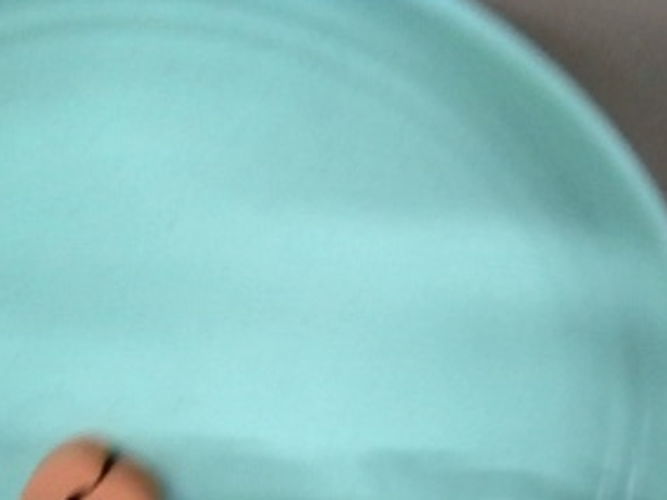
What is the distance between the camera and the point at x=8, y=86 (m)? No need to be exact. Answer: 0.16
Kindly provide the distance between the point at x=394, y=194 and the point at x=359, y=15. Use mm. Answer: 32
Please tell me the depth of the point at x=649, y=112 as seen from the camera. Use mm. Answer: 158
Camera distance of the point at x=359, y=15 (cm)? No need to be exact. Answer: 14
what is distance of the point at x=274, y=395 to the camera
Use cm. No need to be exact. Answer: 18
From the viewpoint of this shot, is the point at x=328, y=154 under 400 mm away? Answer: yes
